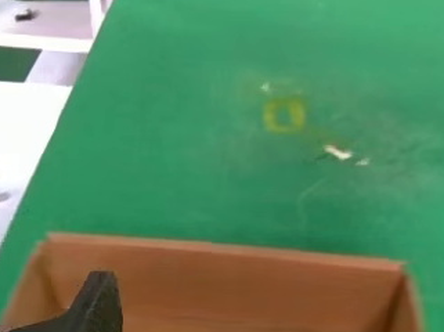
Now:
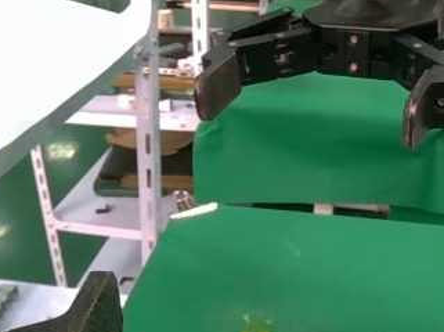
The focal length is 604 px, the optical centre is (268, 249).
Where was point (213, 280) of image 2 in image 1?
[209, 41]
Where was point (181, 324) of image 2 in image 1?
[173, 100]
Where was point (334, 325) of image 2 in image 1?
[393, 94]
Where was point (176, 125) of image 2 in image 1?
out of view
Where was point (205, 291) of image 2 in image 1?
[199, 56]
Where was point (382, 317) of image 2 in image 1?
out of view
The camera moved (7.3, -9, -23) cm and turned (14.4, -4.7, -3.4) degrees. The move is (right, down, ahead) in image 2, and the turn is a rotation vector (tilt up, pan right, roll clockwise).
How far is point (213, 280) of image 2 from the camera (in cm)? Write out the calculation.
Same point in image 1: (209, 41)
Lens distortion: small
With the camera's turn undone = (209, 41) rotated by (-14.4, 4.7, 3.4) degrees = (268, 199)
Shift in y = 199 - 280 = -81 px
Pixels from centre = 199 - 249 = -50 px
Depth = (focal length * move down - pixels from centre * move ahead) / shift = (604 * (-9) - (-50) * (-23)) / (-81) = (-5436 - 1150) / (-81) = -6586 / (-81) = 81.3 cm
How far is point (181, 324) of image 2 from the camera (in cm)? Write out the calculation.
Same point in image 1: (173, 100)
Lens distortion: small
With the camera's turn undone = (173, 100) rotated by (-14.4, 4.7, 3.4) degrees = (230, 252)
Shift in y = 252 - 324 = -72 px
Pixels from centre = 252 - 249 = 3 px
Depth = (focal length * move down - pixels from centre * move ahead) / shift = (604 * (-9) - 3 * (-23)) / (-72) = (-5436 - (-69)) / (-72) = -5367 / (-72) = 74.5 cm
